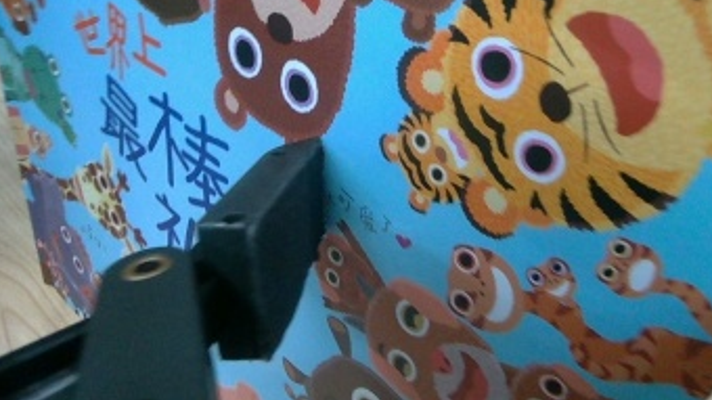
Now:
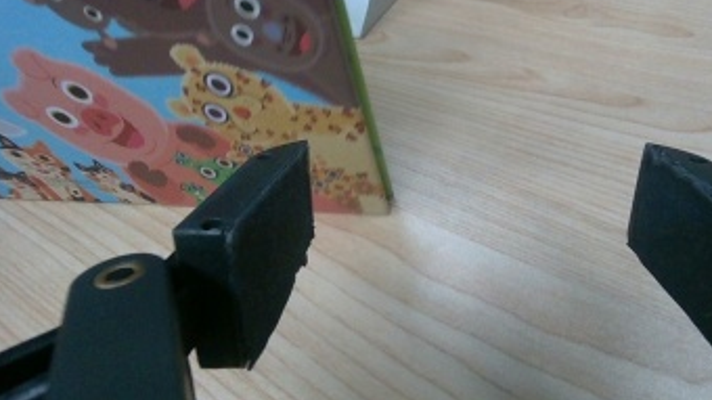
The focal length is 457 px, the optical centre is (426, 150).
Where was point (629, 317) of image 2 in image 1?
out of view
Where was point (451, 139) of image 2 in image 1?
out of view
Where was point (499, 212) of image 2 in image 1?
out of view
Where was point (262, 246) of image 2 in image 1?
on the gripper
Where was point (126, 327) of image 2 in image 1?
on the gripper
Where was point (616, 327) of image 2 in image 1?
out of view
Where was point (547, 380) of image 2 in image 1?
out of view
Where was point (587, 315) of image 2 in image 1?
out of view
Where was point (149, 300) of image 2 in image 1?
on the gripper
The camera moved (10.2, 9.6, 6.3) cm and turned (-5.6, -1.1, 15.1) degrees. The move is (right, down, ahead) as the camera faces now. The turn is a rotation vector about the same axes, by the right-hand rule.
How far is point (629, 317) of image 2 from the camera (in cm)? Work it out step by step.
Same point in image 1: out of view, so can't triangulate
Estimated depth ≈ 14.1 cm
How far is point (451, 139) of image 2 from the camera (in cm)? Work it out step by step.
Same point in image 1: out of view, so can't triangulate
Estimated depth ≈ 19.6 cm
